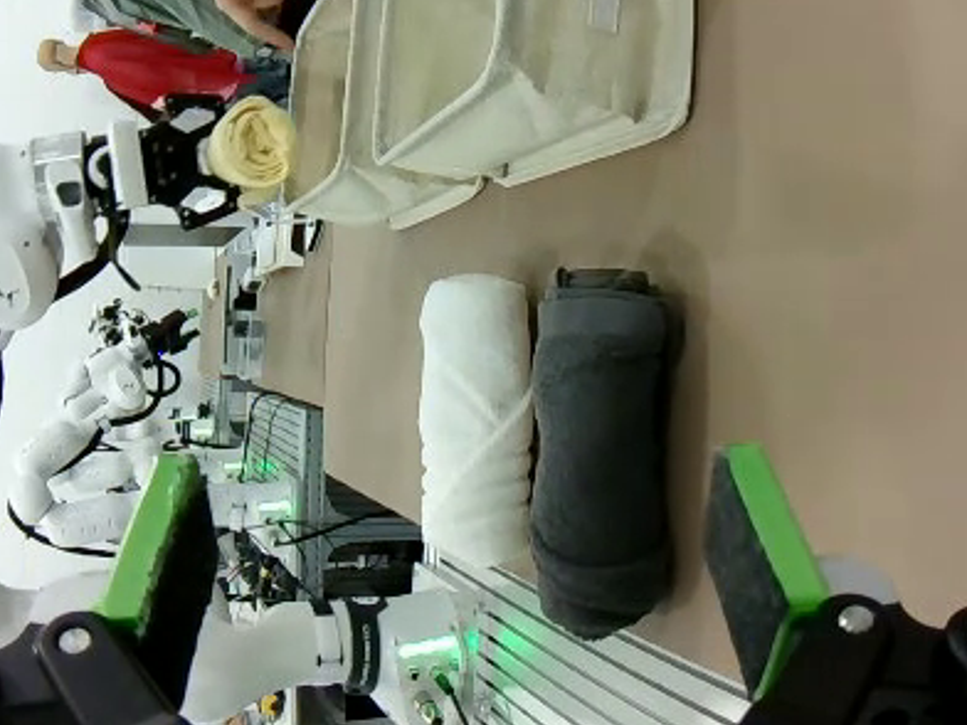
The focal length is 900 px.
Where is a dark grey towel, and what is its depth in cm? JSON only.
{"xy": [608, 331], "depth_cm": 48.5}
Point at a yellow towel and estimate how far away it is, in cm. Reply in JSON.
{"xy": [252, 146], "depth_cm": 82.4}
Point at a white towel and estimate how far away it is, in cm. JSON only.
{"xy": [477, 400], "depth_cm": 64.0}
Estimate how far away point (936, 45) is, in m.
0.354
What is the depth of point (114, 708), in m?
0.089
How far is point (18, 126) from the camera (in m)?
5.132
